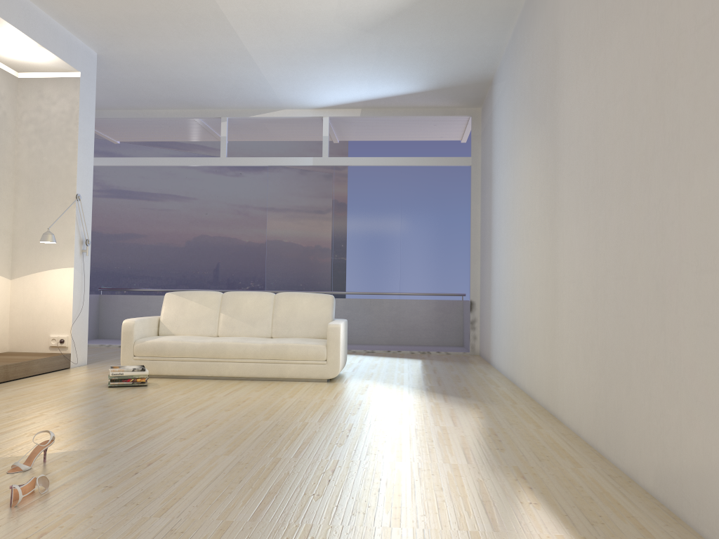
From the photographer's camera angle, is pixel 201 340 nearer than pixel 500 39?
Yes

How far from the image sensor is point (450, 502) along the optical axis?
255 centimetres

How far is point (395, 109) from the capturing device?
916 centimetres

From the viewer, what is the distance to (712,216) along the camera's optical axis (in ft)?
7.15

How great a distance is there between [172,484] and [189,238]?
11859 millimetres

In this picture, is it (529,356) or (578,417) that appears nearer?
(578,417)

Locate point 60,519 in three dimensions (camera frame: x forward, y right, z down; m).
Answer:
(2.29, -1.10, 0.92)

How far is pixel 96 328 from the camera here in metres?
10.4

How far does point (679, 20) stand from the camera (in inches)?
96.9

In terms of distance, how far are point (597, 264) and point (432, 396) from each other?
7.10 ft

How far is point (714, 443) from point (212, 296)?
17.7 feet

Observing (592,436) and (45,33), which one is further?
(45,33)

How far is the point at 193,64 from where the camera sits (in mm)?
7511

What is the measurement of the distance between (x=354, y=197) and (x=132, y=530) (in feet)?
23.9

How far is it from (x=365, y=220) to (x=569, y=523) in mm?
7061

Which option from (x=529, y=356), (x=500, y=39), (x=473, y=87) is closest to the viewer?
(x=529, y=356)

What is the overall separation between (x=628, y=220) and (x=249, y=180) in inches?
503

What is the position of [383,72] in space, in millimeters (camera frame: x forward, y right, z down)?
(7675, 290, -2428)

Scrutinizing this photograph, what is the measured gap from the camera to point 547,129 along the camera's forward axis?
4.76 m

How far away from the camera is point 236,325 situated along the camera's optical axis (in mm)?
6570

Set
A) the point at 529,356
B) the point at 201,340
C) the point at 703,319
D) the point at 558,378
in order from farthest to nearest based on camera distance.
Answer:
the point at 201,340 → the point at 529,356 → the point at 558,378 → the point at 703,319

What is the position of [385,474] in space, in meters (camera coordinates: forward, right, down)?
(2.92, 0.12, 0.96)

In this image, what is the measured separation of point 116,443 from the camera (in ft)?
11.3
